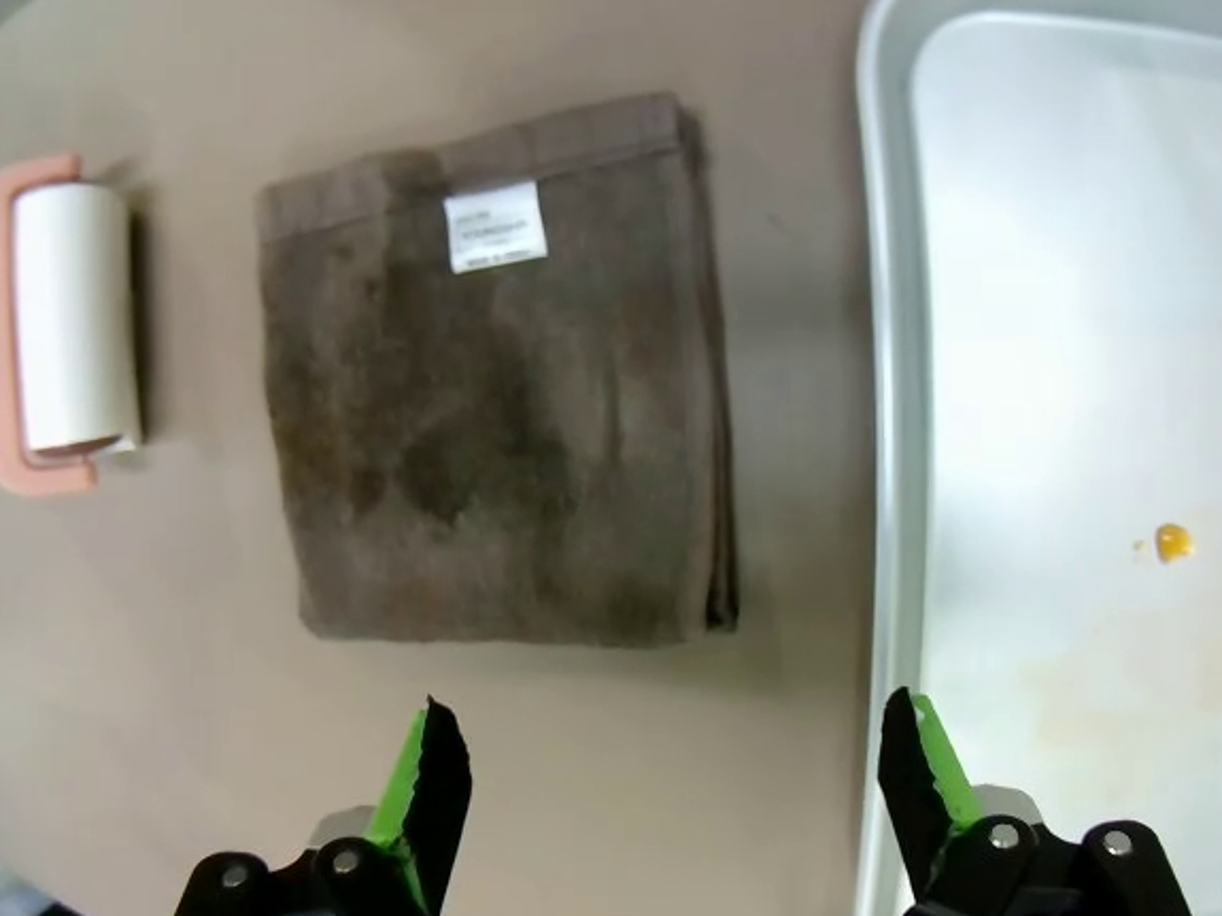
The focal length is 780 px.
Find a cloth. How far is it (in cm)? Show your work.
Pixel: (506, 377)
Endpoints: (469, 138), (526, 641)
Apparent size = √((526 − 469)² + (641 − 138)²) = 506 px
Physical size ≈ 16.0 cm
Depth = focal length × physical size / apparent size = 780 × 16.0 / 506 = 24.7 cm
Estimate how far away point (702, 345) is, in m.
0.220
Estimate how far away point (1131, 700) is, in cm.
21.2
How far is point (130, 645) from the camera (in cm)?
31.4
